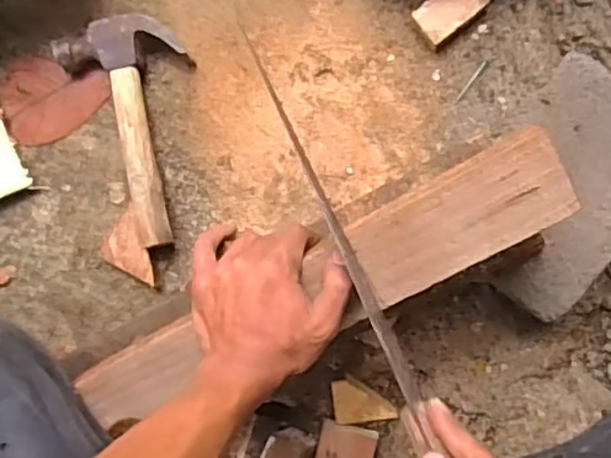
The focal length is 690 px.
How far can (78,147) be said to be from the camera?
0.708 meters

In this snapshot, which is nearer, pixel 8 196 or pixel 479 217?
pixel 479 217

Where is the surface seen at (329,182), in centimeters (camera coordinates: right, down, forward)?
(2.4, -4.4, 68.1)

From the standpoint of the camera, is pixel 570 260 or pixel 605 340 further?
pixel 605 340

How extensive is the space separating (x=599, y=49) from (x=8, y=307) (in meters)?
0.636

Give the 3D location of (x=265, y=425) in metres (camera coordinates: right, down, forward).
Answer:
(-0.041, 0.201, 0.697)

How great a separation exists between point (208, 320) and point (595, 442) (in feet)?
1.187

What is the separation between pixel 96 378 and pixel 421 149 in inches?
14.10

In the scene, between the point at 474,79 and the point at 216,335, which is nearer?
the point at 216,335

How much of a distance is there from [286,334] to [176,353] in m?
0.113

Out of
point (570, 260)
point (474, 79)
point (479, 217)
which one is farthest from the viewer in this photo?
point (474, 79)

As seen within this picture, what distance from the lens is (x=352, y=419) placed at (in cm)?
67.6

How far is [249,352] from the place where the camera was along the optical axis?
467 mm

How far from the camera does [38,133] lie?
71.1 cm

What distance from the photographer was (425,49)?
2.178 ft

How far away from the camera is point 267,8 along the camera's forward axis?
0.685m

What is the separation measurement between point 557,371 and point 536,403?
0.125 ft

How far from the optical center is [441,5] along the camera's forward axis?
2.098 feet

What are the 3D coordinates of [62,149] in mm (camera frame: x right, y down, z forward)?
(-242, -78, 711)

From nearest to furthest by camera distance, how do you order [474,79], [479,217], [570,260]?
[479,217]
[570,260]
[474,79]

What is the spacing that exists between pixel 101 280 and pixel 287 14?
1.046 ft

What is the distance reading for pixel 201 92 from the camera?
0.695 meters

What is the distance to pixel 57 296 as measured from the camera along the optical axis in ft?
2.343
